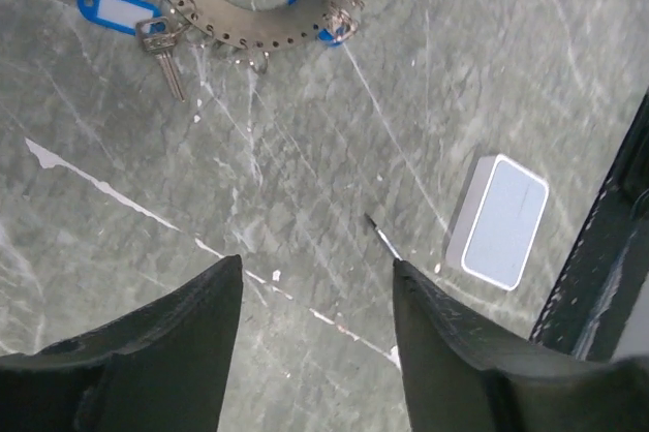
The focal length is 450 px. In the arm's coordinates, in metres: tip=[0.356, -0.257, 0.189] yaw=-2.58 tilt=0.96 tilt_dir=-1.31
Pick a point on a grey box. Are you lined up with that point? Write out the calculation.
Grey box: pixel (507, 192)
Where the gripper would land if lowered straight down: (229, 242)
Offset right in the image ≈ 0.232 m
Offset up in the image ≈ 0.041 m
Image right, in the arm's axes = (cos(yaw), sin(yaw)) = (cos(-2.58), sin(-2.58)) = (-0.846, -0.533)
Image up, in the arm's axes = (-sin(yaw), cos(yaw)) = (0.533, -0.846)
Move = offset right * image right + offset up * image up = 0.232 * (-0.846, -0.533) + 0.041 * (0.533, -0.846) = (-0.174, -0.158) m
Target = tip + move = (0.356, -0.257) + (-0.174, -0.158) = (0.182, -0.415) m
Length of the move = sqrt((-0.174)^2 + (-0.158)^2) = 0.235 m
Lined up (within 0.02 m)? 0.235 >= 0.02, so no
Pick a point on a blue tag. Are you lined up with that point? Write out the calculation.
Blue tag: pixel (109, 8)
Where the gripper would land if lowered straight down: (229, 242)
Offset right in the image ≈ -0.077 m
Offset up in the image ≈ 0.146 m
Image right, in the arm's axes = (cos(yaw), sin(yaw)) = (cos(-2.58), sin(-2.58)) = (-0.846, -0.533)
Image up, in the arm's axes = (-sin(yaw), cos(yaw)) = (0.533, -0.846)
Move = offset right * image right + offset up * image up = -0.077 * (-0.846, -0.533) + 0.146 * (0.533, -0.846) = (0.143, -0.082) m
Target = tip + move = (0.356, -0.257) + (0.143, -0.082) = (0.499, -0.339) m
Length of the move = sqrt(0.143^2 + (-0.082)^2) = 0.165 m
Lined up (within 0.02 m)? 0.165 >= 0.02, so no
